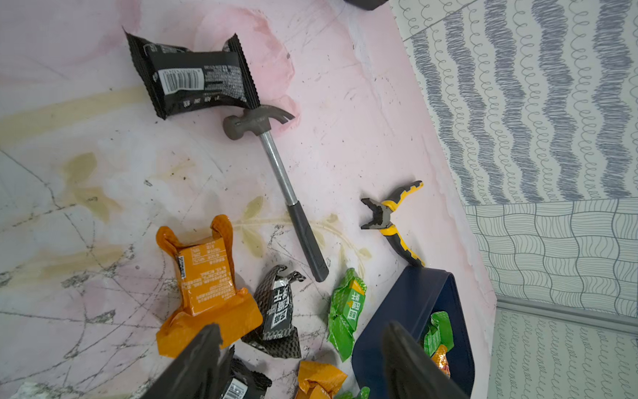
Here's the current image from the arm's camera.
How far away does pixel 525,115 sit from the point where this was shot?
47.7 cm.
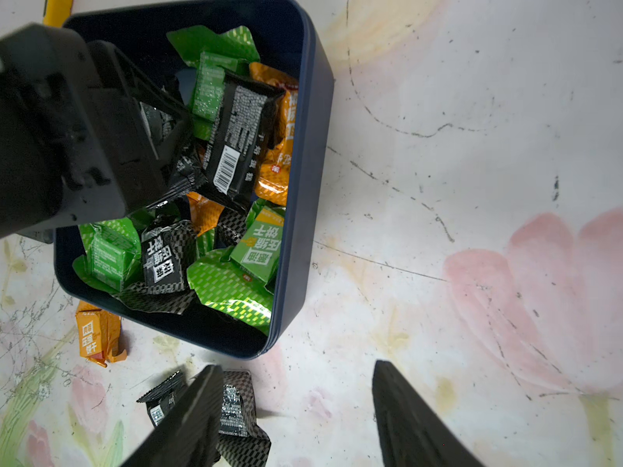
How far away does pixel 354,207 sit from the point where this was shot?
18.6 cm.
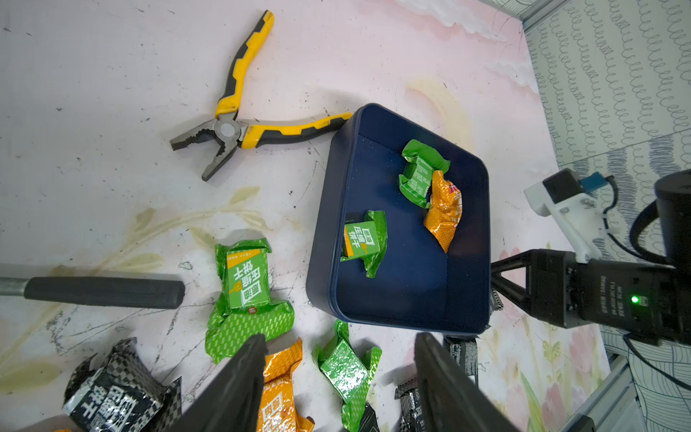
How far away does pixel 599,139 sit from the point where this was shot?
51.4 cm.
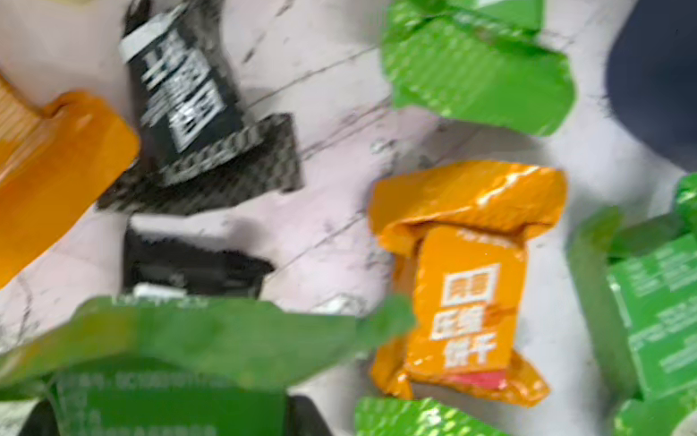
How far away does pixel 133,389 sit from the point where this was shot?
8.1 cm.
